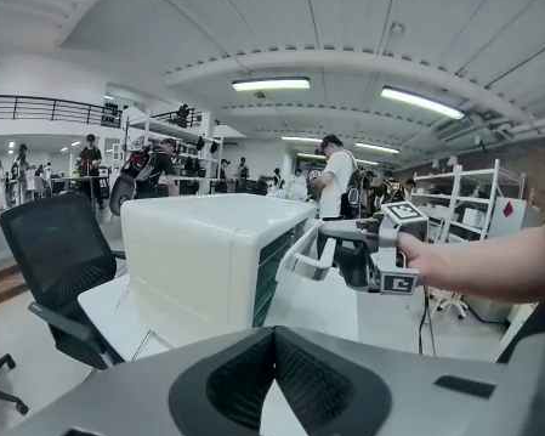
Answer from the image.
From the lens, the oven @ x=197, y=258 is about 0.20 m away.
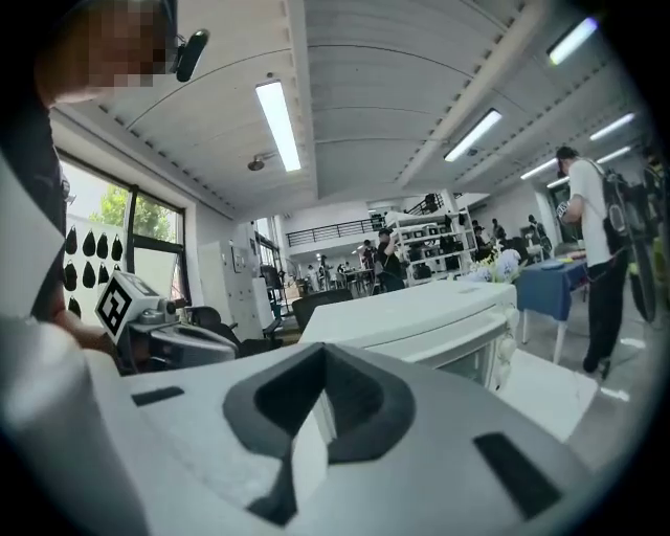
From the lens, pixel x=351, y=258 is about 4.03 m away.
